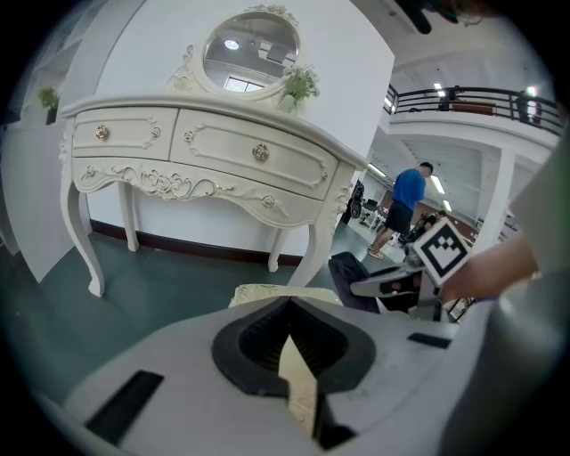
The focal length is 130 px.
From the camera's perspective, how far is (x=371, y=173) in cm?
463.3

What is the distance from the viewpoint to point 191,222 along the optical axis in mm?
707

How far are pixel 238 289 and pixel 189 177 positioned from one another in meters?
0.270

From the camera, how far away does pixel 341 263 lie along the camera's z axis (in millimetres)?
237

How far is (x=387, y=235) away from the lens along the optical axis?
1.778 meters

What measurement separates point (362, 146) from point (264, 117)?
84.4 cm

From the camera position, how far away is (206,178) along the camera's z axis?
0.865ft

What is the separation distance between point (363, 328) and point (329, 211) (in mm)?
363

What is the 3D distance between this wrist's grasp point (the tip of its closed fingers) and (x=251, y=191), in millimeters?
245

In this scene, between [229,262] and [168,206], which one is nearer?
[168,206]

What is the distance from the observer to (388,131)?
7.494 ft

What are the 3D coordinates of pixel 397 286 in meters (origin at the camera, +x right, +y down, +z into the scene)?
(0.164, 0.086, 0.154)

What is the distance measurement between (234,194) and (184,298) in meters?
0.629

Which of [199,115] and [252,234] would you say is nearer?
[199,115]

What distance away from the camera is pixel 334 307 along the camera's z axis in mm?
82

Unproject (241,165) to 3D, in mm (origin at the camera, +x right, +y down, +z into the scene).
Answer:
(-96, -137, 268)

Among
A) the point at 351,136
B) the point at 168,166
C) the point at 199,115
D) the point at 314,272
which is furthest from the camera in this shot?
the point at 351,136

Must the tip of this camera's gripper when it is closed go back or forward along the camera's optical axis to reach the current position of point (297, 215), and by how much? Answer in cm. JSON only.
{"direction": "forward", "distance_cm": 23.5}

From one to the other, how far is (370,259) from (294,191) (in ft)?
6.466

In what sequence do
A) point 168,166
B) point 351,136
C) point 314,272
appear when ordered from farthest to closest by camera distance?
1. point 351,136
2. point 314,272
3. point 168,166

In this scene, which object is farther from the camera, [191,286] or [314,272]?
[191,286]

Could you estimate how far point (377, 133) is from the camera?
253.5 centimetres

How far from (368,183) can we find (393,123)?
311.3 cm

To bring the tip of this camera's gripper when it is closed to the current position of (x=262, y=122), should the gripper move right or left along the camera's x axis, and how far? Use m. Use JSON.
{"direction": "left", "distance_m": 0.057}

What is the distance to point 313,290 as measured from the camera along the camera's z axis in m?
0.301

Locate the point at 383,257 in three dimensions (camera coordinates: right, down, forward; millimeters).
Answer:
(1708, 524, 2022)

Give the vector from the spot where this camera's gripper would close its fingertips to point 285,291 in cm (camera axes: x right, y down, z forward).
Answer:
(-0.9, 8.5, 16.4)
